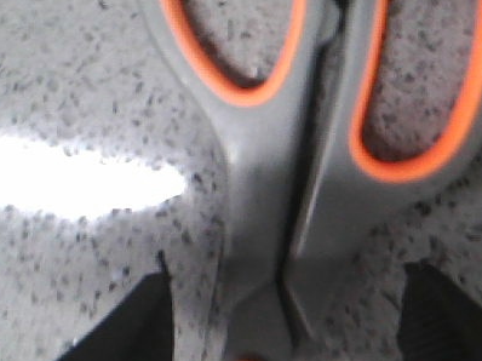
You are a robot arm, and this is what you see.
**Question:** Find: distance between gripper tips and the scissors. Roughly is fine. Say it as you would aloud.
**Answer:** two centimetres

